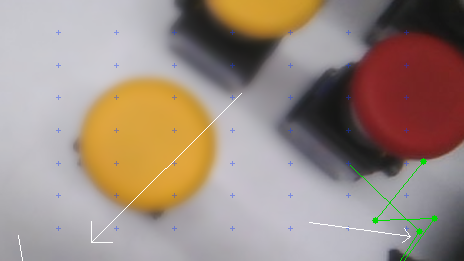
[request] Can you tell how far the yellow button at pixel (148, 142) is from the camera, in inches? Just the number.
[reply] 6.8
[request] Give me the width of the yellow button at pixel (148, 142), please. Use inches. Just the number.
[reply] 1.5
